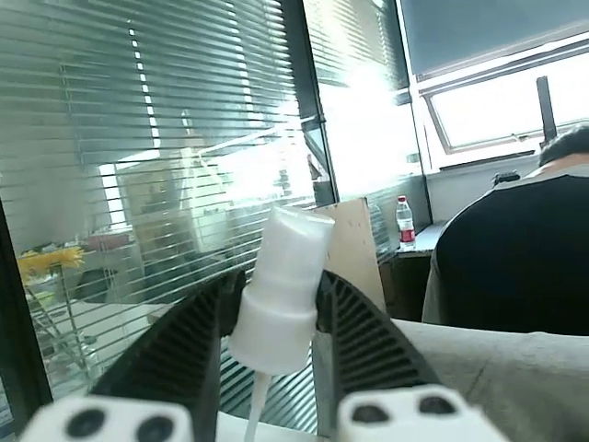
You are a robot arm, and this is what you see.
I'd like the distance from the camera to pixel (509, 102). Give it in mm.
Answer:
2096 millimetres.
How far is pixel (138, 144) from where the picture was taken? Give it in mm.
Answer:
795 millimetres.
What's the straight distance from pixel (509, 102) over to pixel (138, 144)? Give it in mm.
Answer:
1926 millimetres.
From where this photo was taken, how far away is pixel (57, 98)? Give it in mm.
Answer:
676 millimetres.
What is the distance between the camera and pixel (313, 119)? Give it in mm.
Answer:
1332 millimetres.
